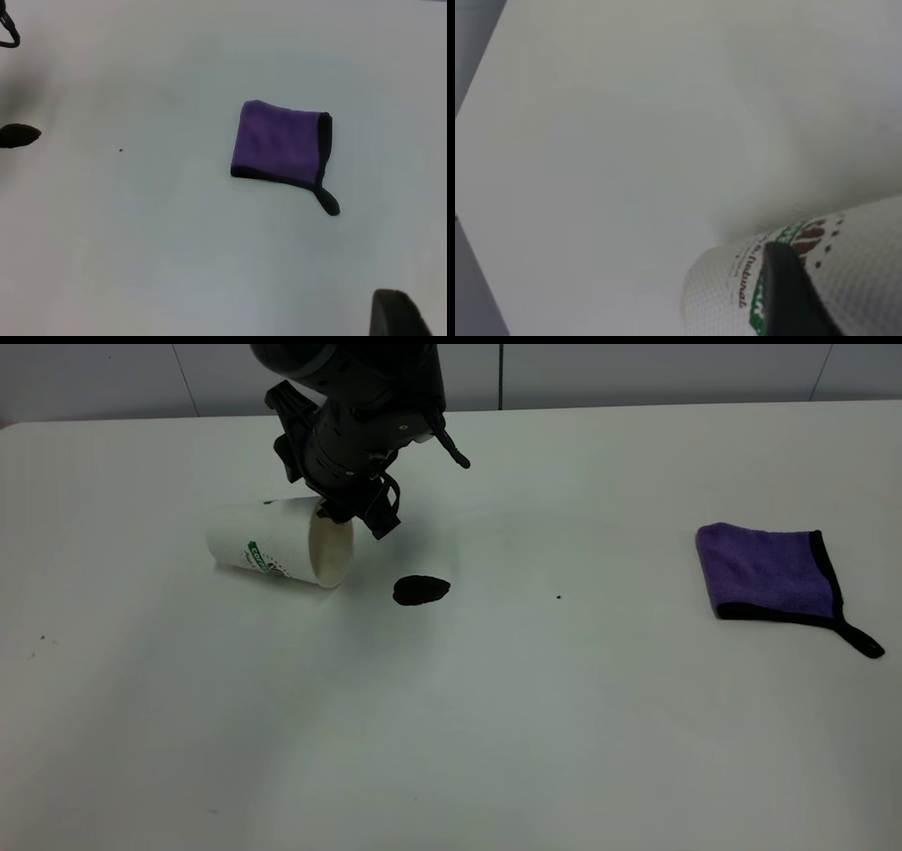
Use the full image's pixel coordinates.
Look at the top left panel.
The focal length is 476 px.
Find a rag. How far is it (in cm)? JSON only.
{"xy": [278, 144], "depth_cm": 58.4}
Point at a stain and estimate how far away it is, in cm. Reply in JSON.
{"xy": [121, 150], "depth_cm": 59.1}
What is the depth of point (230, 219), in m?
0.54
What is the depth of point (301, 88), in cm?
65.7
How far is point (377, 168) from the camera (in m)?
0.58
